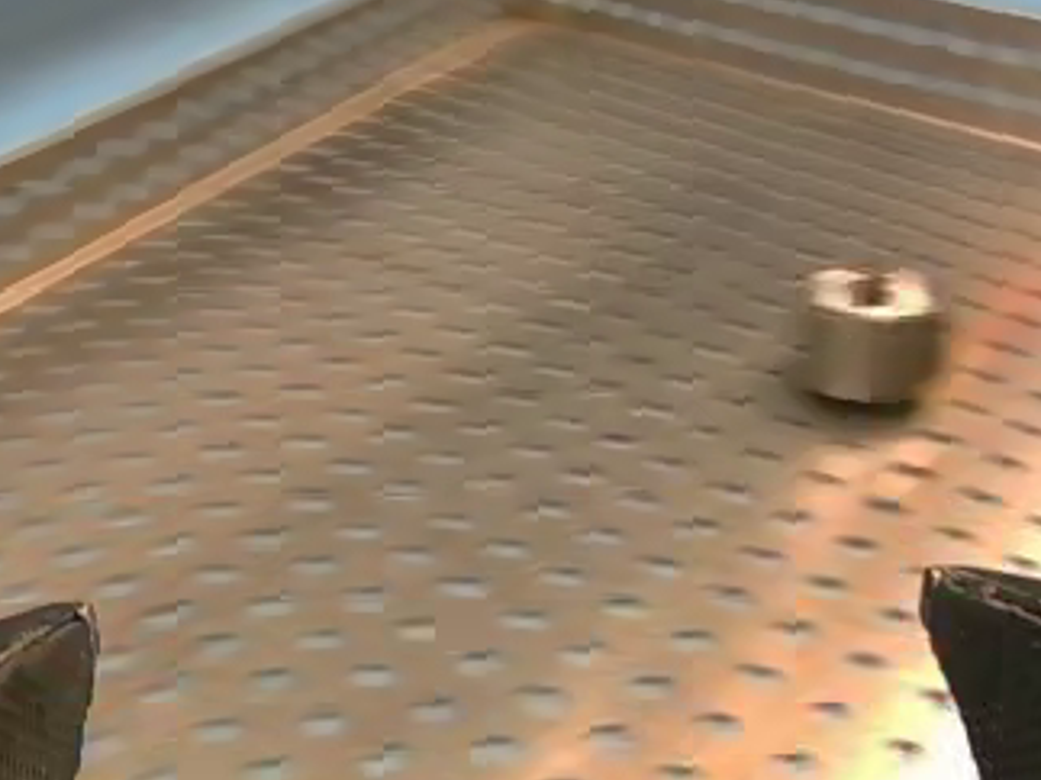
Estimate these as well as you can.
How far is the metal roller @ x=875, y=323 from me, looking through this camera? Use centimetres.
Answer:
29.3
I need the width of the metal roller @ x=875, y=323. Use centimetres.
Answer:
3.3
